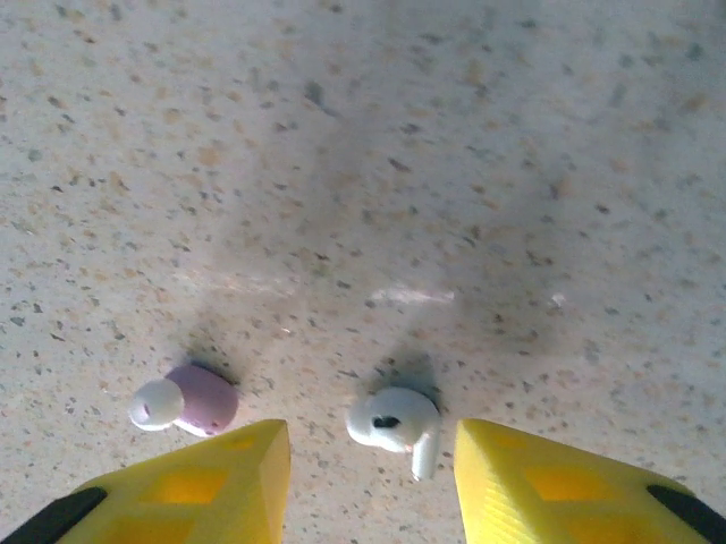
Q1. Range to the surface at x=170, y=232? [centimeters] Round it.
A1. 10 centimeters.

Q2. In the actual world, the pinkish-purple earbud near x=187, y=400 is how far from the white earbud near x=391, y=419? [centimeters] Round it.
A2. ~5 centimeters

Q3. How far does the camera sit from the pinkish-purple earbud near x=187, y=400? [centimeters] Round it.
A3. 11 centimeters from the camera.

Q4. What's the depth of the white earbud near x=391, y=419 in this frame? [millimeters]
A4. The depth is 106 millimeters.

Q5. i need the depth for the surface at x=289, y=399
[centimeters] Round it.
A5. I'd say 12 centimeters.

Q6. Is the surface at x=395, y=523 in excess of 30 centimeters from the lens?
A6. no

